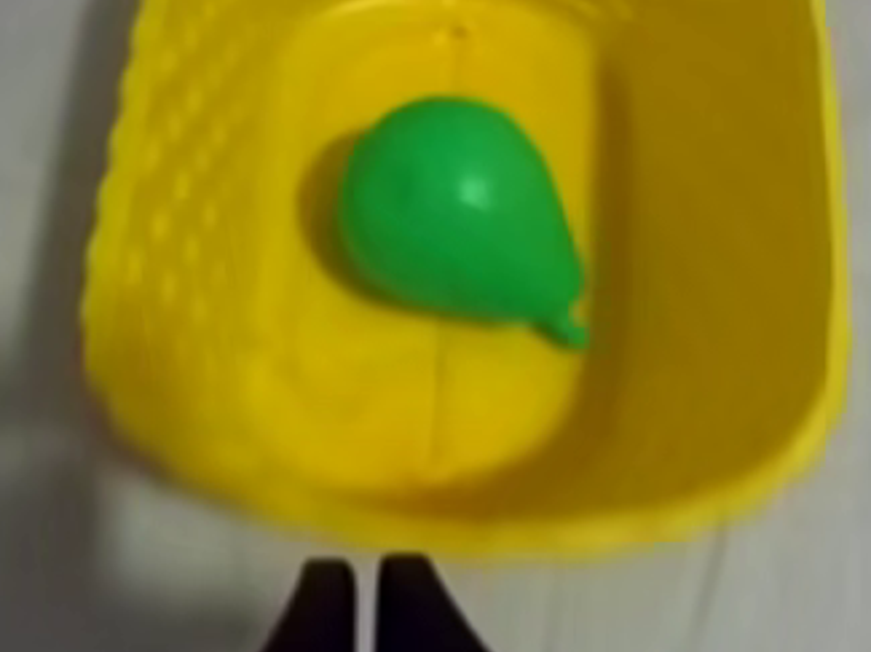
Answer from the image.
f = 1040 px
the pear at (451, 218) breadth - 76 millimeters
range to the pear at (451, 218) - 315 millimeters
